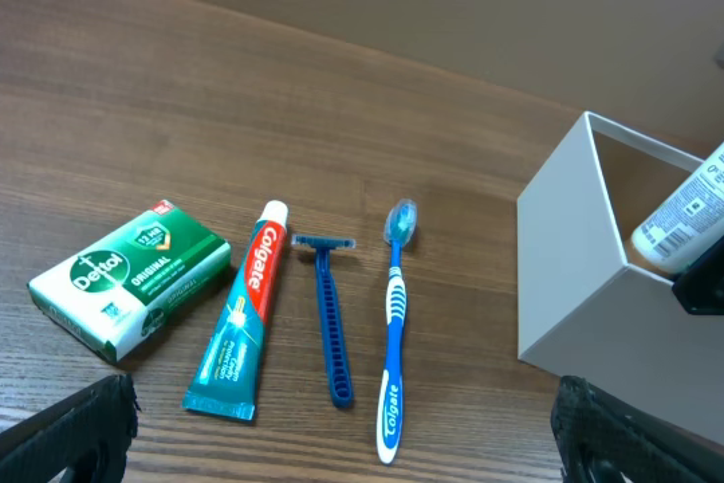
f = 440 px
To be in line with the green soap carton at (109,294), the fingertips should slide 0.117 meters to the left.
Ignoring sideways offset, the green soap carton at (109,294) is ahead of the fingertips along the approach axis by 0.109 meters.
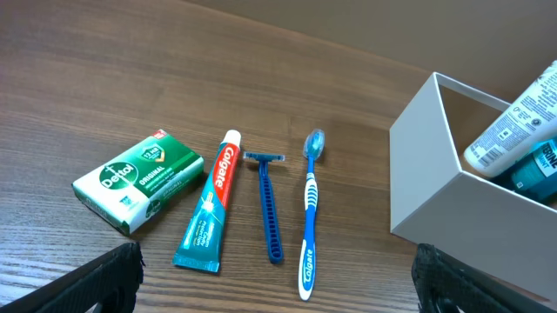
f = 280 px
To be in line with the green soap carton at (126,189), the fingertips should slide 0.116 meters to the left.
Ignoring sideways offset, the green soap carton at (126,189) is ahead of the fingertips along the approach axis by 0.110 meters.
